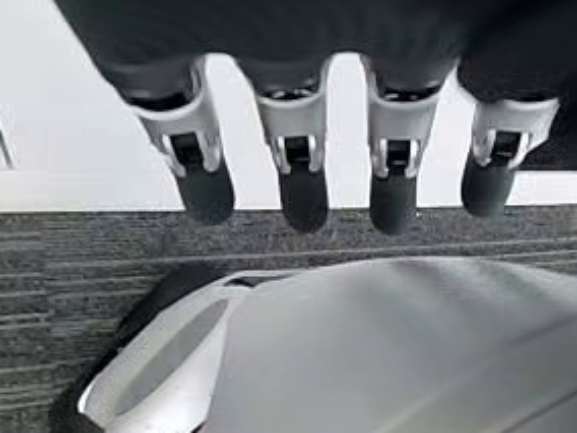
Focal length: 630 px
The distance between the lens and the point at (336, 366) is 109 millimeters.
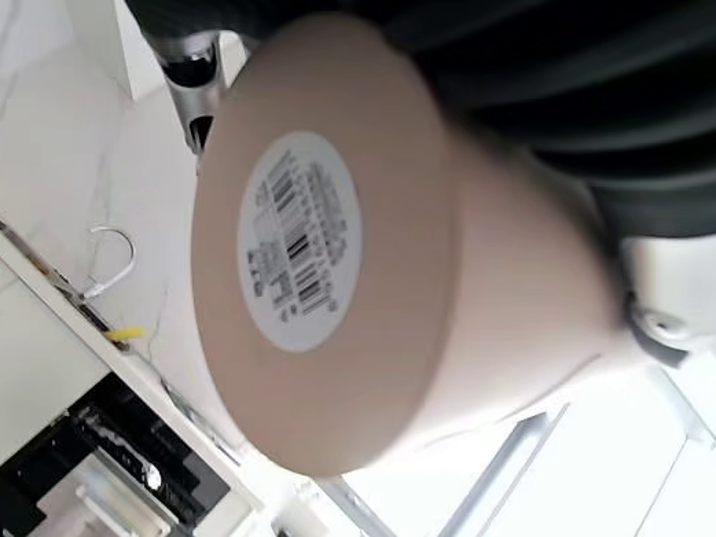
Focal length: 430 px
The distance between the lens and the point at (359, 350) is 72 millimeters.
